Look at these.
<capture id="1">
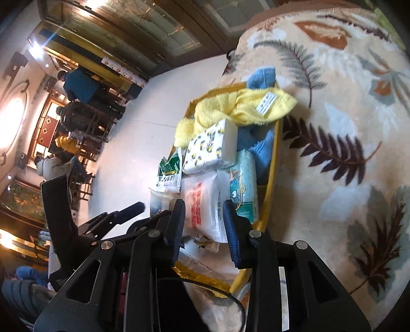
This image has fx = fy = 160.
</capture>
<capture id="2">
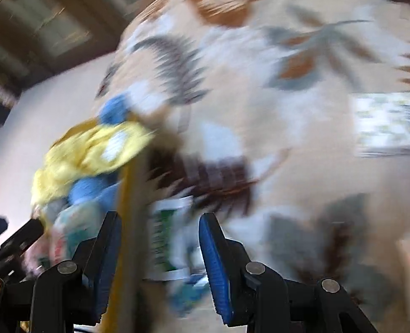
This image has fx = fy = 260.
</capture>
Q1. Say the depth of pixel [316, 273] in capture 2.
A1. Approx. 7 in

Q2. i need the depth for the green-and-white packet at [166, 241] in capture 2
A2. Approx. 9 in

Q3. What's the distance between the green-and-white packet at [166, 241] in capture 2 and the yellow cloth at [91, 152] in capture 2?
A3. Approx. 5 in

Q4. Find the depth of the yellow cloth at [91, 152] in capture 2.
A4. Approx. 10 in

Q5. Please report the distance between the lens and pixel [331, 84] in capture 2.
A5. Approx. 9 in

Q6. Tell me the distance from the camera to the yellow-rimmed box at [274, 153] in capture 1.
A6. Approx. 6 in

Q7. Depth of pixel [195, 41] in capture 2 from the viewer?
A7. Approx. 14 in

